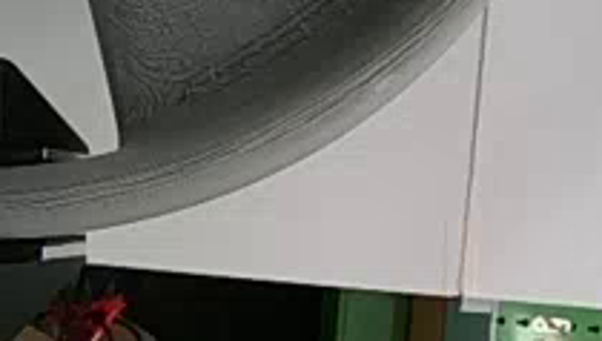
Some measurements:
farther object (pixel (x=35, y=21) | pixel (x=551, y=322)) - pixel (x=551, y=322)
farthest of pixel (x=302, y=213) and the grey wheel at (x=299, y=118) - pixel (x=302, y=213)
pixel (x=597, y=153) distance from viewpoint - 37cm
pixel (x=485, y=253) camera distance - 37cm
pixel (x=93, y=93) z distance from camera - 39cm
